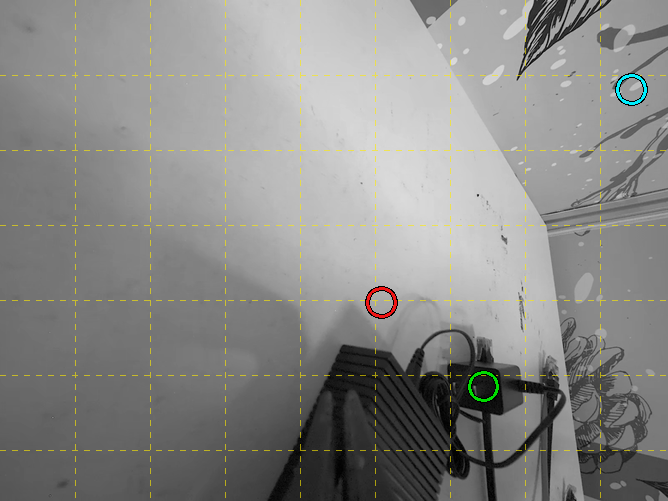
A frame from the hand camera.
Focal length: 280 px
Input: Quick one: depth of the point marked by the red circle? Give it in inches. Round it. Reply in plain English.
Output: The camera sees the point marked by the red circle at a depth of 6 inches.
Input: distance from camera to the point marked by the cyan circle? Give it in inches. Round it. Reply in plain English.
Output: The image puts the point marked by the cyan circle at a depth of 14 inches.
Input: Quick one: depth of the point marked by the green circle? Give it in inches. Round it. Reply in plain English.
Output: The camera is separated from the point marked by the green circle by 7 inches.
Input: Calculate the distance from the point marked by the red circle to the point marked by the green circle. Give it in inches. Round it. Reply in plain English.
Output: Measured in 3D, the distance from the point marked by the red circle to the point marked by the green circle is 4 inches.
